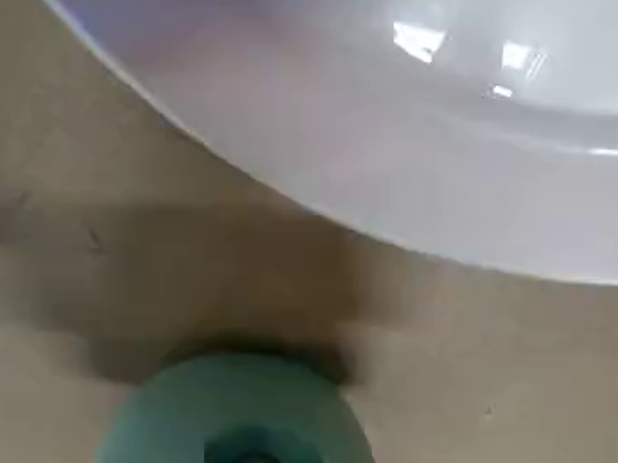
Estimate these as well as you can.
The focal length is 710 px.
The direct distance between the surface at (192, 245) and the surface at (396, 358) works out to 0.059m.
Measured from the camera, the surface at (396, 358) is 0.162m away.
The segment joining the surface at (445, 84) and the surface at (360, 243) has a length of 0.042m.
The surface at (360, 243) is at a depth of 0.131m.
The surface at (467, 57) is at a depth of 0.095m.
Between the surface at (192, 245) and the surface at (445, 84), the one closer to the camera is the surface at (445, 84).
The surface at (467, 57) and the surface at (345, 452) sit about 0.076m from each other.
